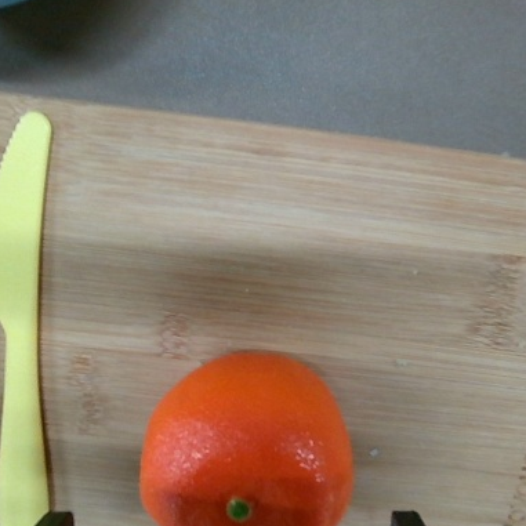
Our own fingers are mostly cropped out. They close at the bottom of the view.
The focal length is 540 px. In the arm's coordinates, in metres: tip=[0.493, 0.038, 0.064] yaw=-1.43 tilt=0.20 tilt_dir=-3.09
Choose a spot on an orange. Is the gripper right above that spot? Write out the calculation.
Orange: pixel (246, 456)
Going straight down, the gripper lands at: (234, 523)
Offset right in the image ≈ 0.004 m
Offset up in the image ≈ 0.022 m
Image right, in the arm's axes = (cos(yaw), sin(yaw)) = (cos(-1.43), sin(-1.43)) = (0.140, -0.990)
Image up, in the arm's axes = (-sin(yaw), cos(yaw)) = (0.990, 0.140)
Move = offset right × image right + offset up × image up = 0.004 × (0.140, -0.990) + 0.022 × (0.990, 0.140) = (0.022, -0.001) m
Goal = tip + move = (0.493, 0.038) + (0.022, -0.001) = (0.515, 0.037) m
Length of the move = √(0.022² + (-0.001)²) = 0.022 m
Lined up (within 0.02 m)? 0.022 ≥ 0.02, so no
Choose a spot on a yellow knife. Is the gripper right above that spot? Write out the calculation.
Yellow knife: pixel (13, 224)
Going straight down, the gripper lands at: (234, 523)
Offset right in the image ≈ -0.083 m
Offset up in the image ≈ 0.086 m
Image right, in the arm's axes = (cos(yaw), sin(yaw)) = (cos(-1.43), sin(-1.43)) = (0.140, -0.990)
Image up, in the arm's axes = (-sin(yaw), cos(yaw)) = (0.990, 0.140)
Move = offset right × image right + offset up × image up = -0.083 × (0.140, -0.990) + 0.086 × (0.990, 0.140) = (0.074, 0.094) m
Goal = tip + move = (0.493, 0.038) + (0.074, 0.094) = (0.567, 0.132) m
Length of the move = √(0.074² + 0.094²) = 0.120 m
Lined up (within 0.02 m)? 0.120 ≥ 0.02, so no
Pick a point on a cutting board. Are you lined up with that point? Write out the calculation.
Cutting board: pixel (459, 290)
Going straight down, the gripper lands at: (234, 523)
Offset right in the image ≈ 0.084 m
Offset up in the image ≈ 0.058 m
Image right, in the arm's axes = (cos(yaw), sin(yaw)) = (cos(-1.43), sin(-1.43)) = (0.140, -0.990)
Image up, in the arm's axes = (-sin(yaw), cos(yaw)) = (0.990, 0.140)
Move = offset right × image right + offset up × image up = 0.084 × (0.140, -0.990) + 0.058 × (0.990, 0.140) = (0.069, -0.075) m
Goal = tip + move = (0.493, 0.038) + (0.069, -0.075) = (0.562, -0.037) m
Length of the move = √(0.069² + (-0.075)²) = 0.102 m
Lined up (within 0.02 m)? 0.102 ≥ 0.02, so no
